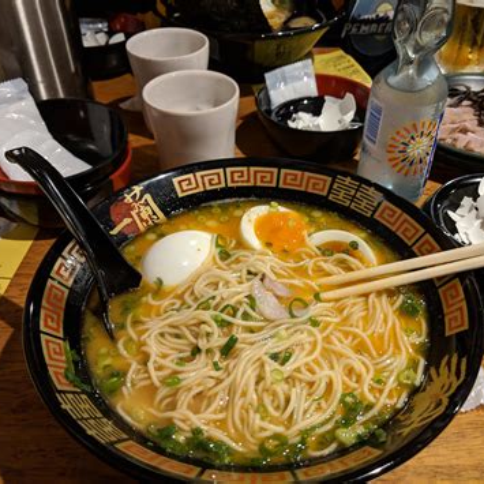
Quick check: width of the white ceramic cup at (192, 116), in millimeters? 60 mm
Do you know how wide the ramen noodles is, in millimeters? 182 mm
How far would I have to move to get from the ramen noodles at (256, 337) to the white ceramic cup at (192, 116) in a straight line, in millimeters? 146 mm
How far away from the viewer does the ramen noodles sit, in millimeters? 386 mm
